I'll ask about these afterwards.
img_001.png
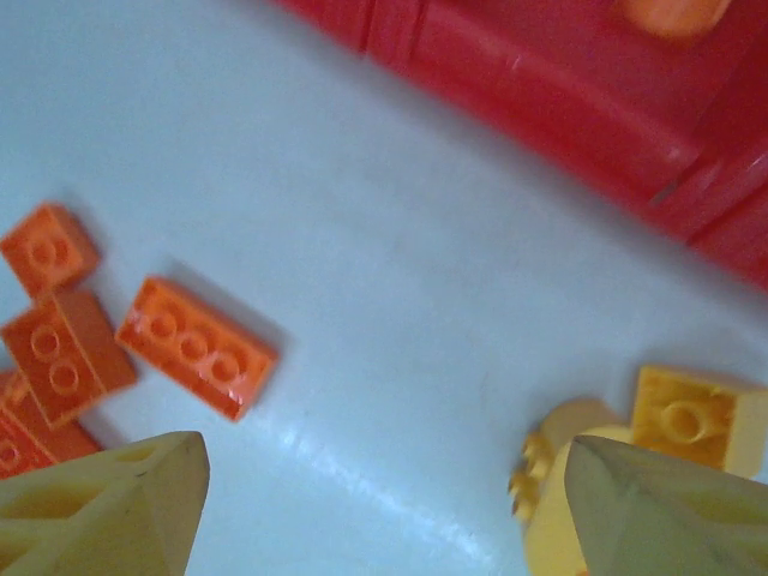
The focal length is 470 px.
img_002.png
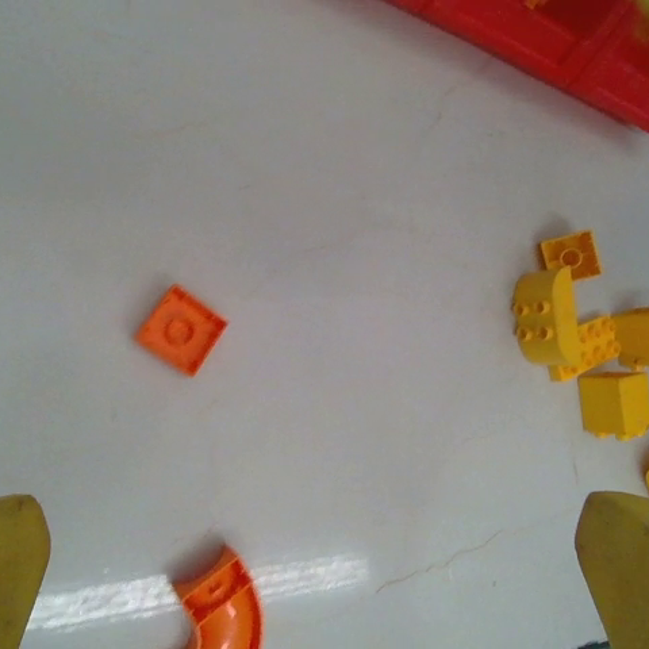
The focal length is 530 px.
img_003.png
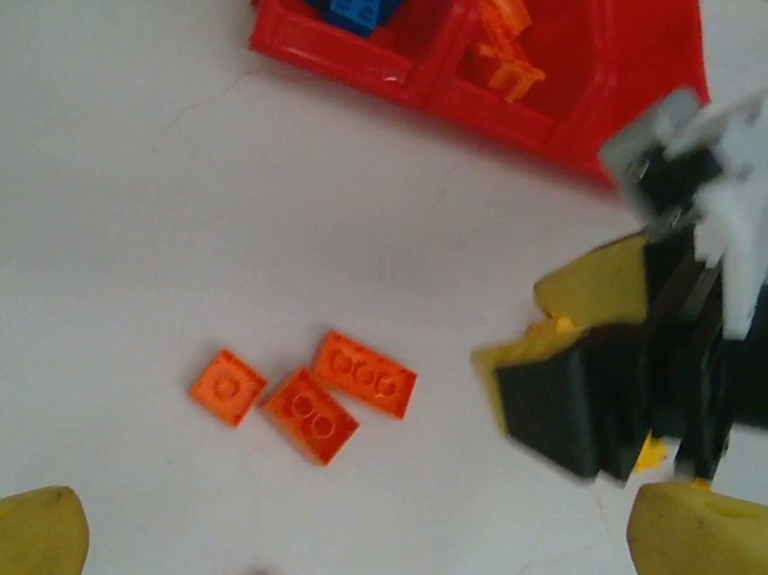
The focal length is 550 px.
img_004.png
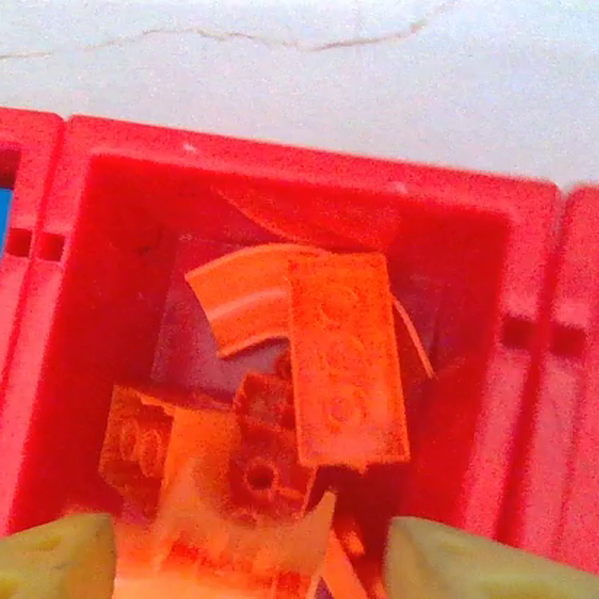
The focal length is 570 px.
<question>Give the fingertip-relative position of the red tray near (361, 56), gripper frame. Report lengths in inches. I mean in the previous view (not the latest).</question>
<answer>right: 0, up: 3, forward: 12</answer>
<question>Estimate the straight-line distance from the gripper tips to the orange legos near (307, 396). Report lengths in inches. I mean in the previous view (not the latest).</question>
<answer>8</answer>
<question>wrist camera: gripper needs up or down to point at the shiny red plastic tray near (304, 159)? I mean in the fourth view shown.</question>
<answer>up</answer>
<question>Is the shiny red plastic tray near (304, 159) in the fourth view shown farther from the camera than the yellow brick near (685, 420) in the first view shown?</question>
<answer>nope</answer>
